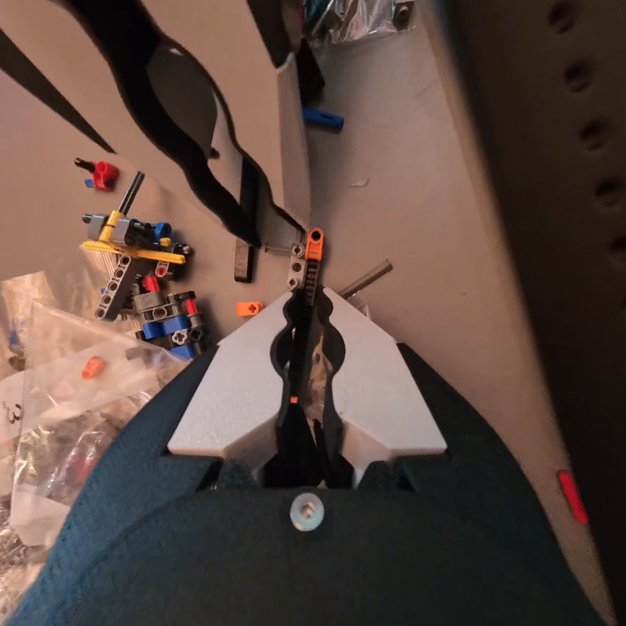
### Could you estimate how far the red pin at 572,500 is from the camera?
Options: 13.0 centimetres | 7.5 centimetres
13.0 centimetres

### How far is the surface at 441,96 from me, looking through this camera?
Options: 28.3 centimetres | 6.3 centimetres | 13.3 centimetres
13.3 centimetres

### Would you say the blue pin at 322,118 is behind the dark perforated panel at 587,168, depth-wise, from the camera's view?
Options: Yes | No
Yes

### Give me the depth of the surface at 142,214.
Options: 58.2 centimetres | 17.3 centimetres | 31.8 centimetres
17.3 centimetres

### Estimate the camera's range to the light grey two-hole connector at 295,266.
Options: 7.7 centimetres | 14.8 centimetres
14.8 centimetres

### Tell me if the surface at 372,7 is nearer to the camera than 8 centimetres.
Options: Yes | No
No

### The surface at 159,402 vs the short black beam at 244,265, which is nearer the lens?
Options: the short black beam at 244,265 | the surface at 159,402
the surface at 159,402

